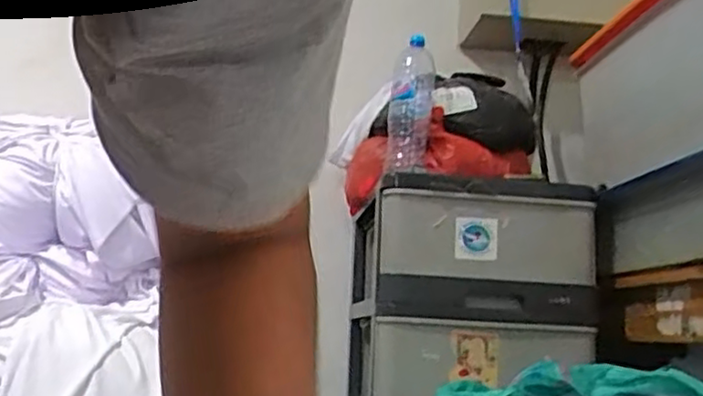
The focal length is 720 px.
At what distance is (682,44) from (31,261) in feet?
4.101

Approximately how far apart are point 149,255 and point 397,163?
0.511 meters

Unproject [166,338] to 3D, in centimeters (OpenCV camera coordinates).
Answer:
(-10.3, 7.8, 40.1)

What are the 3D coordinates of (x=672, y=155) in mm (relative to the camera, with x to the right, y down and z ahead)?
(544, -72, 1214)

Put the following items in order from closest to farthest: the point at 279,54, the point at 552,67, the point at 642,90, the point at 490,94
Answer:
the point at 279,54 → the point at 642,90 → the point at 490,94 → the point at 552,67

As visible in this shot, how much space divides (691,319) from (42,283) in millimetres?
1156

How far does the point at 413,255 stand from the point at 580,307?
0.315 metres

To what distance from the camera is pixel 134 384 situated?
1.200 meters

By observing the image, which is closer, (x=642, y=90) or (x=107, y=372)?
(x=107, y=372)

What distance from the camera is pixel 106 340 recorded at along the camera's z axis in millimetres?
1239

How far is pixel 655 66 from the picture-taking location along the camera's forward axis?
1.322 m

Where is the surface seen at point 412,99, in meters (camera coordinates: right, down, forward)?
(0.122, -0.200, 1.444)

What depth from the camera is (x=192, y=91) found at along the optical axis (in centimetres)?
29.8

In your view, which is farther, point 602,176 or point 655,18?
point 602,176

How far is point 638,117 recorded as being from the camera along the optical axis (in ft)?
4.443

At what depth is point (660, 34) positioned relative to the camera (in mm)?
1311

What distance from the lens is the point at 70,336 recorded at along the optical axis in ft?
4.024

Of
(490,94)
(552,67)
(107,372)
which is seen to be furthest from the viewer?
(552,67)

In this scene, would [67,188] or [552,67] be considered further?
[552,67]

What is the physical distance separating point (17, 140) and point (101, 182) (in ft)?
0.611

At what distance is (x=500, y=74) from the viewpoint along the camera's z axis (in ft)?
5.396

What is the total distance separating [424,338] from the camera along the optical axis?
49.47 inches

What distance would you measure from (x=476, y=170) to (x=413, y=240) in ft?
0.711
